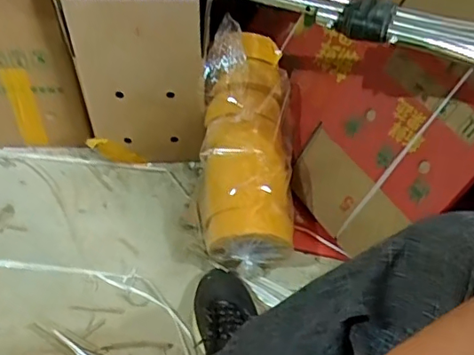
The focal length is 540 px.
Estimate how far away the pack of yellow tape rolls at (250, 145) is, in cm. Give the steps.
Opposite edges: (245, 31), (245, 277)
Real size ≈ 38.1 cm
Size in pixels = 277 - 31 = 246 px
Depth = focal length * real size / size in pixels = 540 * 38.1 / 246 = 83.6 cm
